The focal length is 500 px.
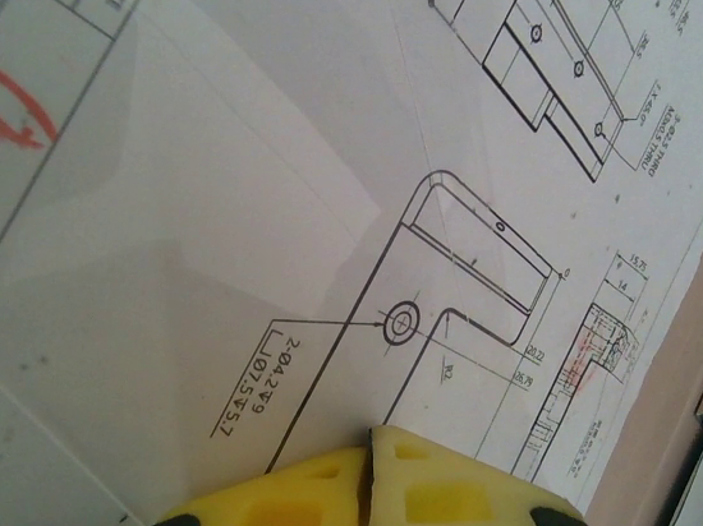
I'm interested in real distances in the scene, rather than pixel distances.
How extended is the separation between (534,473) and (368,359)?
0.229 ft

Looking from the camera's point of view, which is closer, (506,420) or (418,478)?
(418,478)

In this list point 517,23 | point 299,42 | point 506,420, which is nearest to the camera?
point 299,42

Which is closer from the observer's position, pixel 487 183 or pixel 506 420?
pixel 487 183

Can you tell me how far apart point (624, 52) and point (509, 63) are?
0.122 ft

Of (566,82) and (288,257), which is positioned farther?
(566,82)

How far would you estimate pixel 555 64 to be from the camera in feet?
0.32

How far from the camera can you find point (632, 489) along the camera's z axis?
6.42 inches

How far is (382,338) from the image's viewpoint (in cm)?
8.7

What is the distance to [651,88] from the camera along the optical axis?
0.381ft

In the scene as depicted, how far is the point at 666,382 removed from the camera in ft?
0.52

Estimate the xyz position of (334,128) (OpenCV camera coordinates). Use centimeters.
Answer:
(-0.2, -1.9, 7.2)

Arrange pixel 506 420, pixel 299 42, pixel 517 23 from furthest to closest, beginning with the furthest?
pixel 506 420
pixel 517 23
pixel 299 42

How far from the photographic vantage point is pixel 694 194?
0.14 m

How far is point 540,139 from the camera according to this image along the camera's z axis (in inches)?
3.88

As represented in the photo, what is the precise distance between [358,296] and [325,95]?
0.03m

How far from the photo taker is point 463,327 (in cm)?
9.8

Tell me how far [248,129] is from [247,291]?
22 millimetres

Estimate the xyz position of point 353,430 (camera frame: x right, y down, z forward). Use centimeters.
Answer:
(0.0, 2.9, 8.7)

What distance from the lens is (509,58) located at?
3.50 inches

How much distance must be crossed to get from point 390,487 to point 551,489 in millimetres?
86

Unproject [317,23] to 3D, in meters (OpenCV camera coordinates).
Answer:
(-0.004, -0.032, 0.067)

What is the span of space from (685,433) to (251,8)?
0.20 m
